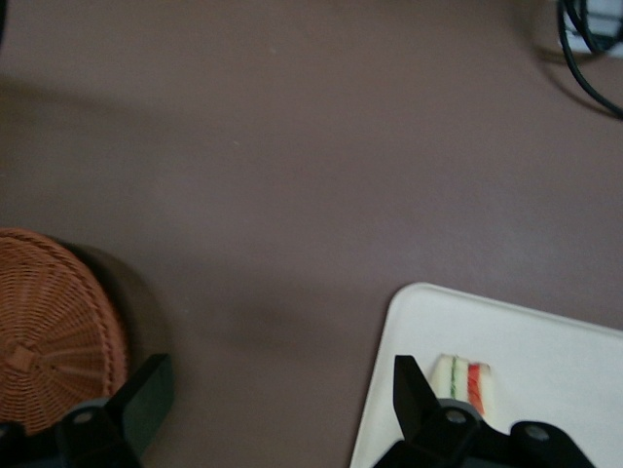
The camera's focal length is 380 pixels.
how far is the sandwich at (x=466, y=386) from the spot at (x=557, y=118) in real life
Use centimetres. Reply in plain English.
Best guess: 28.6 centimetres.
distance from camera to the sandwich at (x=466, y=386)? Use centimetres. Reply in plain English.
The depth is 37.5 centimetres.
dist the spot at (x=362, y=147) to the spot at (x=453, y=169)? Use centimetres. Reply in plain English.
Around 9.7 centimetres, point to point.
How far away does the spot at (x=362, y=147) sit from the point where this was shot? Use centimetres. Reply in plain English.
Around 40.7 centimetres.
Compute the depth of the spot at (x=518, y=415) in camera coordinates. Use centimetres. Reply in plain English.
The spot at (x=518, y=415) sits about 37.0 centimetres away.
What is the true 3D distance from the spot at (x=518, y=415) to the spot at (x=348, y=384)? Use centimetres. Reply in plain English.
Around 16.8 centimetres.
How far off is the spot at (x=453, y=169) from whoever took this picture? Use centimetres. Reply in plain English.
39.3 centimetres, roughly.
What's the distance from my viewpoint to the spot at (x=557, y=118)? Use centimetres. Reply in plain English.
About 38.2 centimetres from the camera.
